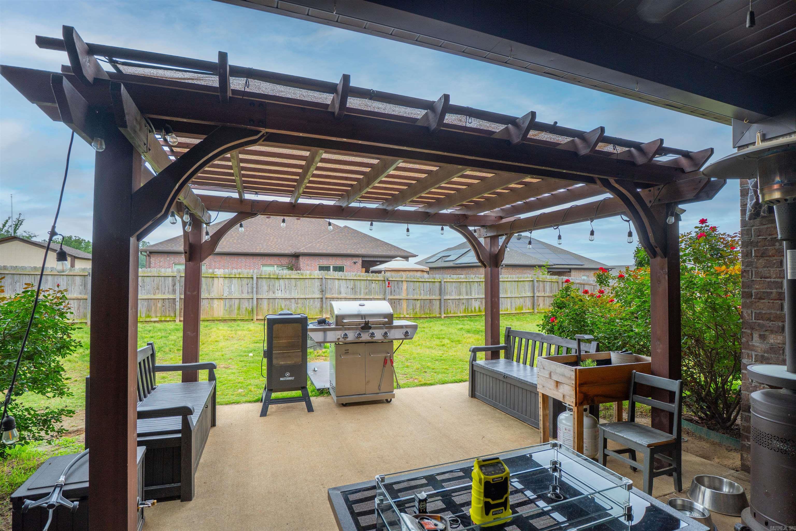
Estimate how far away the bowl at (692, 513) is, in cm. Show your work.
Edge pixels: (668, 500), (717, 530)
Actual size ≈ 34.7 cm
Size in pixels = sqrt((717 - 668)^2 + (530 - 500)^2) = 57 px
Focal length ≈ 350 px
Depth = focal length * actual size / size in pixels = 350 * 34.7 / 57 = 213.1 cm
